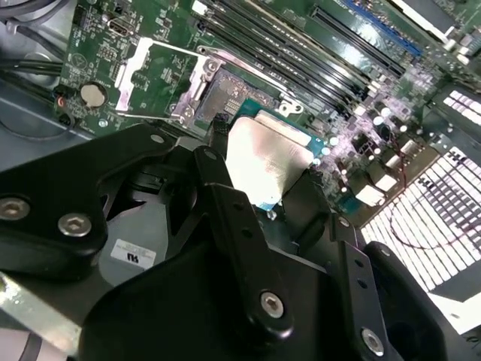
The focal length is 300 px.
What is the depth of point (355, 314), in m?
0.070
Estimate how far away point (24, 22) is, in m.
0.240
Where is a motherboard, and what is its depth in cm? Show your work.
Pixel: (349, 71)
Edge pixels: (67, 106), (434, 106)
Size in pixels = 434 - 67 = 367 px
Physical size ≈ 32.5 cm
Distance = focal length * physical size / size in pixels = 300 * 32.5 / 367 = 26.6 cm
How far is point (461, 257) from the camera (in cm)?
19.4
